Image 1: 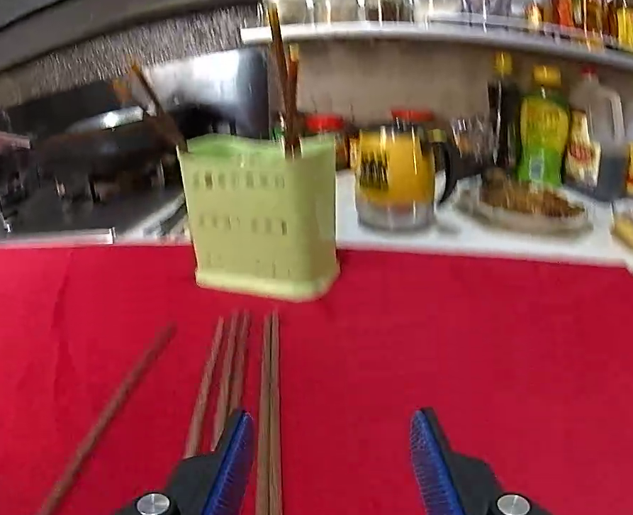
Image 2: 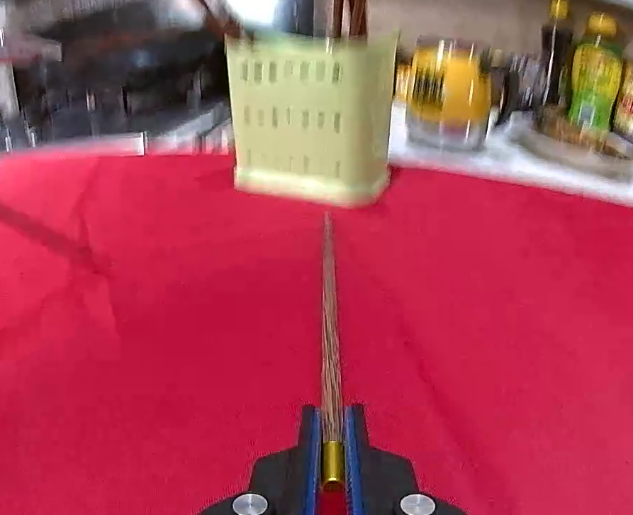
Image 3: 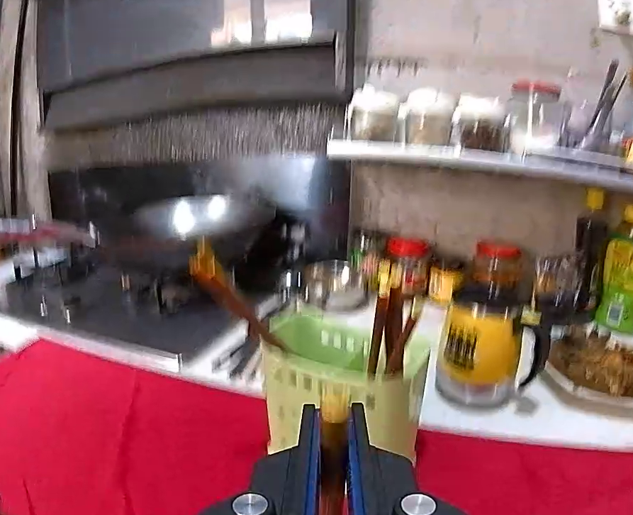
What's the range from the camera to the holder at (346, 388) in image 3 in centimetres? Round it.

33 cm

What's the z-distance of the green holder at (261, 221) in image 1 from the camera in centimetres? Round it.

38 cm

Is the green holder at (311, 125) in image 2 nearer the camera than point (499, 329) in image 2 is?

no

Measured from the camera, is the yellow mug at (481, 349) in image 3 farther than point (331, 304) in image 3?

no

